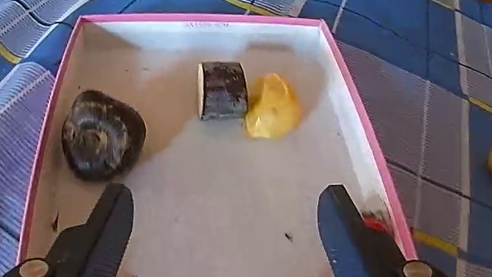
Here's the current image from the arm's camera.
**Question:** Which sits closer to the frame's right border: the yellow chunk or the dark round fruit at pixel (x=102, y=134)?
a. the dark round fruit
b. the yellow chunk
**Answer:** b

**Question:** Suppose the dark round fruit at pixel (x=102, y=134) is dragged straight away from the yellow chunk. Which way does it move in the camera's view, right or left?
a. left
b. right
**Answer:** a

